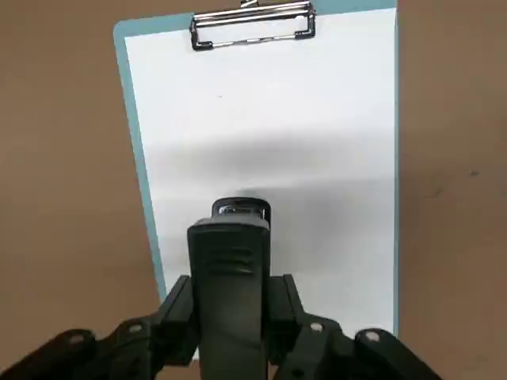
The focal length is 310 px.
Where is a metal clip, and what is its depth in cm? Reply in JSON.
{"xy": [249, 13], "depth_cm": 23.1}
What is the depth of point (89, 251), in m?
0.28
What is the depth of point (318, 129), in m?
0.25
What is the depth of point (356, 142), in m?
0.25
